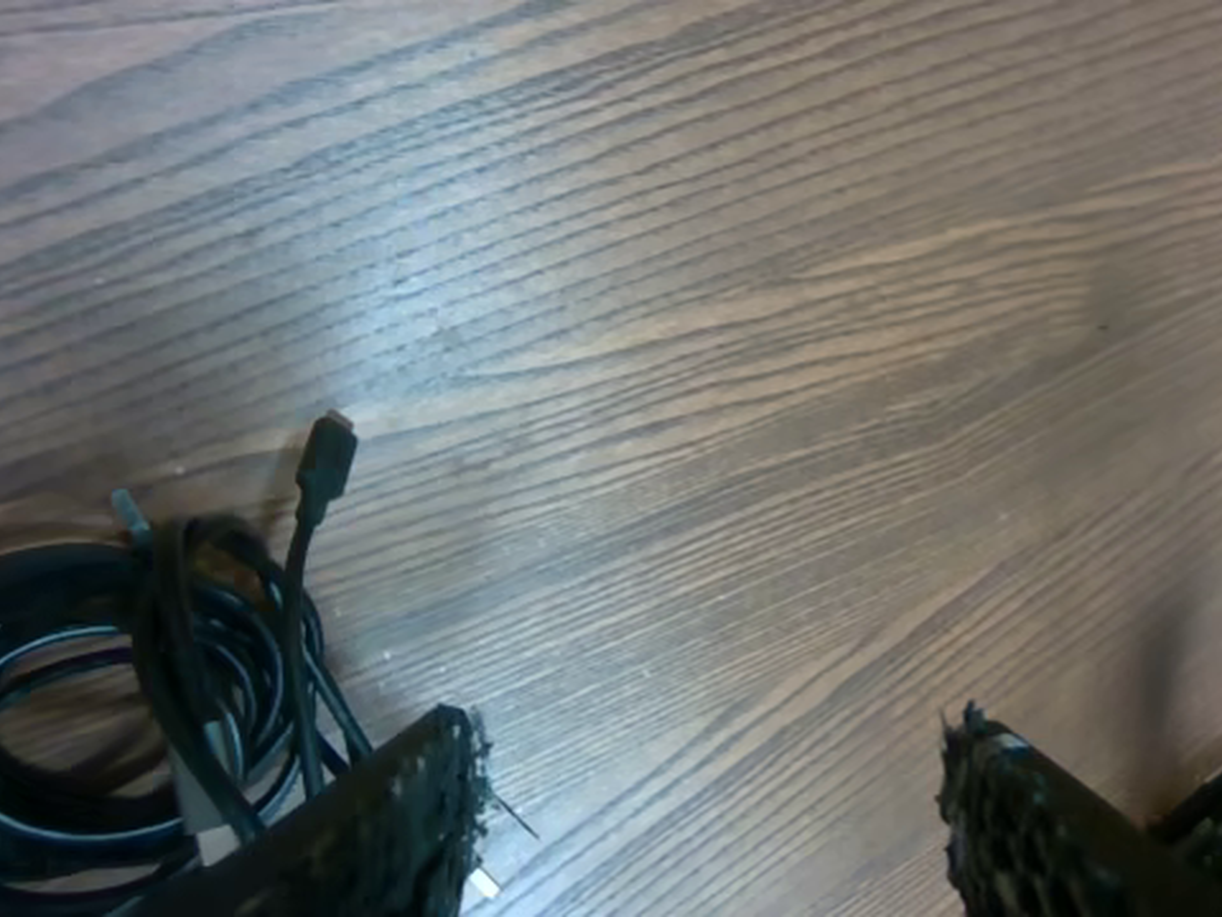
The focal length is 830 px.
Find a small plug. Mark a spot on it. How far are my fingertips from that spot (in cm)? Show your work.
Where the fingertips would meet: pixel (717, 752), depth ≈ 9.5 cm
Small plug: pixel (329, 447), depth ≈ 26.9 cm
Ahead = object depth - fingertip depth = 26.9 - 9.5 = 17.4 cm
Right of the fingertips ≈ -12.8 cm
Down from the fingertips ≈ -3.8 cm
Total distance = √(ahead² + right² + down²) = √(17.4² + (-12.8)² + (-3.8)²) = 21.9 cm
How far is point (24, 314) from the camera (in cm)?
23.1
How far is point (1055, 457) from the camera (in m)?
0.422
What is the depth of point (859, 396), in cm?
36.4
